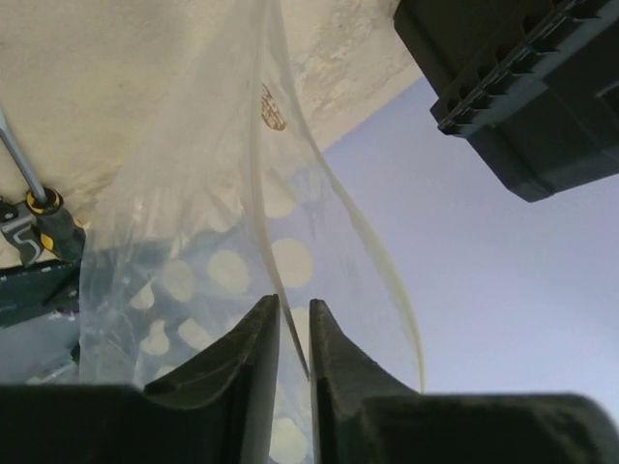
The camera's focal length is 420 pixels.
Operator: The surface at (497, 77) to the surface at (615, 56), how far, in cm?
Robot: 7.0 centimetres
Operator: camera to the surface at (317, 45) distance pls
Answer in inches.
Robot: 13.1 inches
